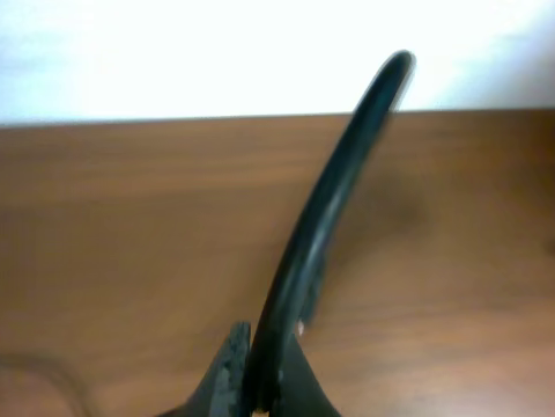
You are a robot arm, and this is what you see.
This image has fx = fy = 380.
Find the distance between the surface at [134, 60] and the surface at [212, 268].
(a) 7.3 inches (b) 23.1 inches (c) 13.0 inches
c
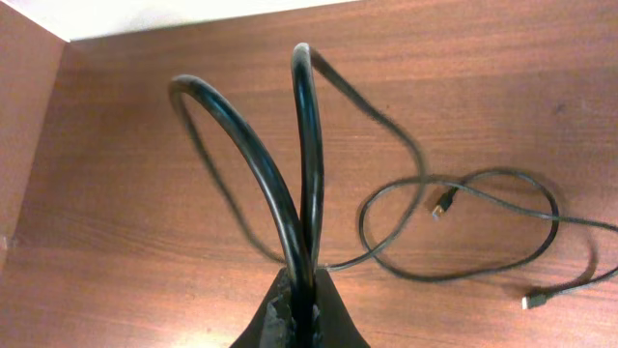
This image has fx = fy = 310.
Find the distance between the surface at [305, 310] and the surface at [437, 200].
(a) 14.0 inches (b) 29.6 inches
a
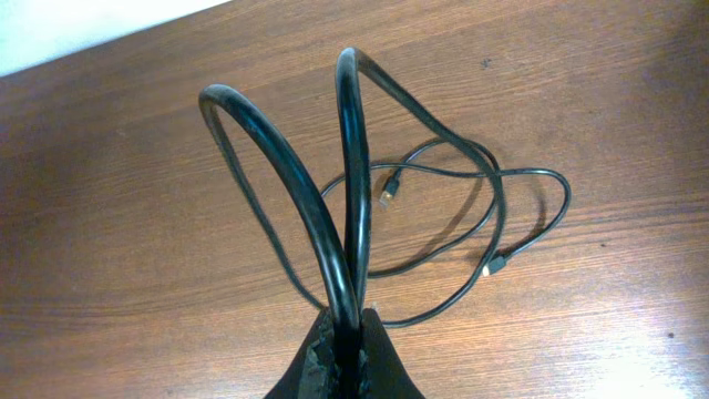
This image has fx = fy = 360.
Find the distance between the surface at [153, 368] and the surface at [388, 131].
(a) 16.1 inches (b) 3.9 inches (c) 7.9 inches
a
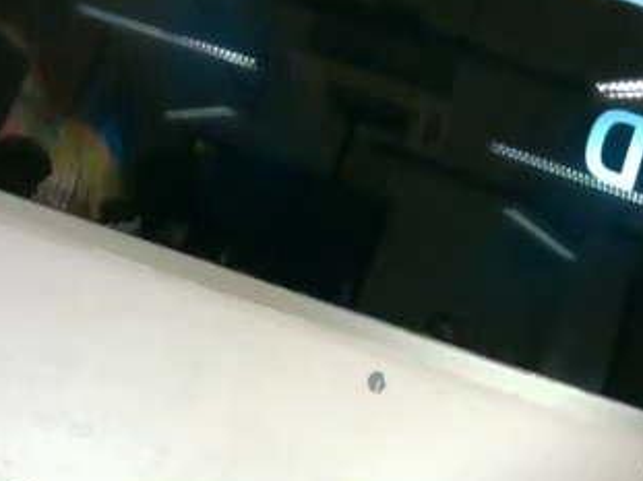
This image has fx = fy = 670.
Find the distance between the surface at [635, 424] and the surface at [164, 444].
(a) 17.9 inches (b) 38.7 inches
a
